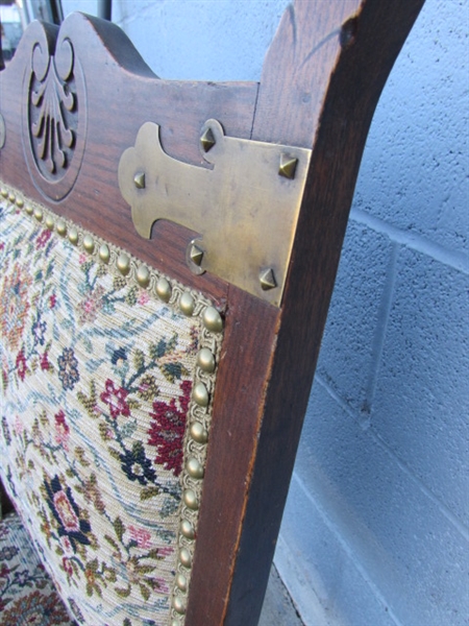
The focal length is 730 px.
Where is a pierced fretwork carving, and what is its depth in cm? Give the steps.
Position in the image: (54, 114)
Edges: (46, 28), (56, 199)
Apparent size = sqrt((56 - 46)^2 + (199 - 28)^2) = 171 px
True size: about 14.0 cm
Distance from the camera = focal length * true size / apparent size = 730 * 14.0 / 171 = 59.8 cm
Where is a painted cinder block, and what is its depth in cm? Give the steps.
Position in the image: (356, 317)
Edges: (346, 405), (367, 227)
Apparent size = sqrt((367 - 346)^2 + (405 - 227)^2) = 179 px
True size: about 18.8 cm
Distance from the camera = focal length * true size / apparent size = 730 * 18.8 / 179 = 76.7 cm
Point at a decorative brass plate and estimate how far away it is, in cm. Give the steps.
Position in the image: (221, 203)
Edges: (127, 149), (292, 243)
Apparent size = sqrt((292 - 127)^2 + (243 - 149)^2) = 190 px
True size: about 11.3 cm
Distance from the camera = focal length * true size / apparent size = 730 * 11.3 / 190 = 43.4 cm
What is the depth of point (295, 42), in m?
0.392
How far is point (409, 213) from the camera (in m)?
0.670
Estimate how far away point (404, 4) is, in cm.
37.7
